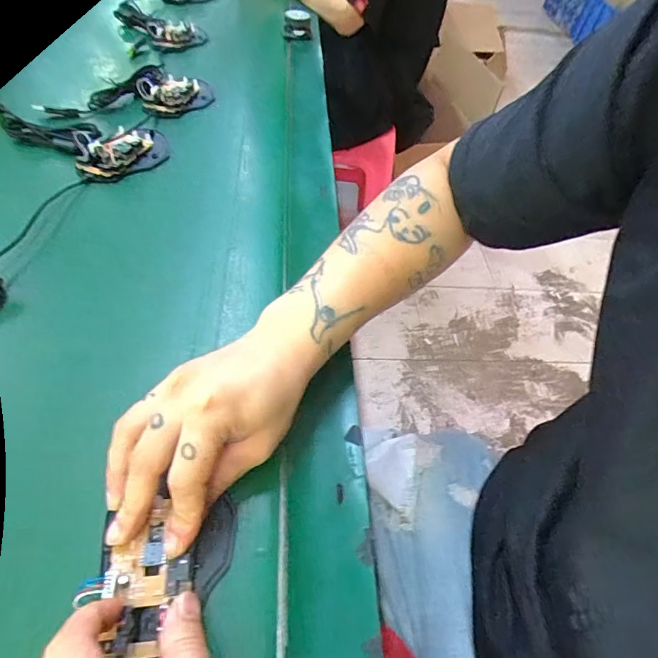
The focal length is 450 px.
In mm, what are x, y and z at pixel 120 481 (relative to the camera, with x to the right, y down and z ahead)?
(-121, 89, 261)

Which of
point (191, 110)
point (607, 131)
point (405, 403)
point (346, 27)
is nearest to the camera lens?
point (607, 131)

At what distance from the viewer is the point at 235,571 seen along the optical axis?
26.4 centimetres

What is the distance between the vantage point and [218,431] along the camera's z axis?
244 mm

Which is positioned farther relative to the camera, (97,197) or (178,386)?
(97,197)

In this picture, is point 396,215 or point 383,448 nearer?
point 396,215

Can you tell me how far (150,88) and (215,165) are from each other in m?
0.204

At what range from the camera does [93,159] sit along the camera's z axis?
1.574 ft

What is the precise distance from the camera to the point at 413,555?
0.426 m

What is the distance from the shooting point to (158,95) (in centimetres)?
59.2

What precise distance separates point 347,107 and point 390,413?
0.817 m

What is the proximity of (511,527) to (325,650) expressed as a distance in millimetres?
189

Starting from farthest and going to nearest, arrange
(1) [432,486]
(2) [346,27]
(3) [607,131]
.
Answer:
1. (2) [346,27]
2. (1) [432,486]
3. (3) [607,131]

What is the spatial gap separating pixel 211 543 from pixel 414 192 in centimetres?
28.3

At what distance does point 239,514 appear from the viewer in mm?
280

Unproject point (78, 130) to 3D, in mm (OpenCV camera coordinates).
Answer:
(-281, -223, 504)

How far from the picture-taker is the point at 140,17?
0.803m

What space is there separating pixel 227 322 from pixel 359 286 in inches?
4.75

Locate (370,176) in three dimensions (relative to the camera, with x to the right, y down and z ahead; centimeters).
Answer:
(11.9, -43.8, 128.9)

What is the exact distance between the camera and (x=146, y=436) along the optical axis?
0.820 feet

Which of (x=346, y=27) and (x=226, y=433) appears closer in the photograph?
(x=226, y=433)

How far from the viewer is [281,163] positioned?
52.5 cm

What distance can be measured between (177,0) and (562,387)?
1.357 m
